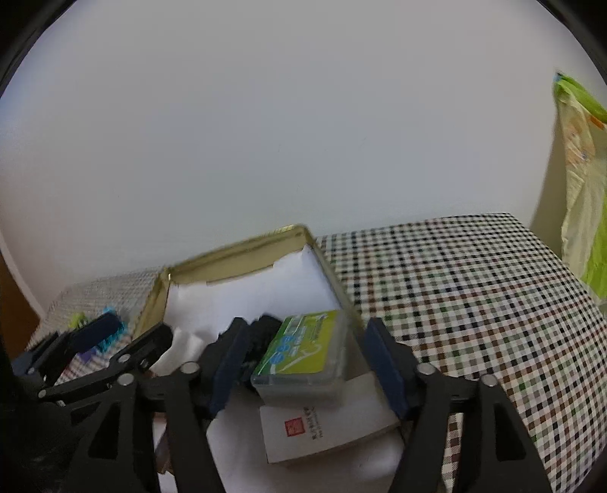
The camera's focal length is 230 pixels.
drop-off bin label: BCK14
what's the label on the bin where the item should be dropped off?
the drop-off bin label is BCK14.
Could you estimate how far the surface at 329,76 is from the camera?
0.204 m
depth of the green floss-pick box at pixel 304,356
0.126 m
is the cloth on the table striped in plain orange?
no, it's a small checked pattern
what is distance of the white card box at pixel 326,425 to the camera
0.103 m
Ranking the surface at 297,78 and the surface at 225,394 by distance from the camera, which comes out farther?
The surface at 297,78
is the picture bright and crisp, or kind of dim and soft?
it's kind of dim and a bit soft, though the main things are still easy to make out.
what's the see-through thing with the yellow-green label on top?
it's a small clear plastic box.
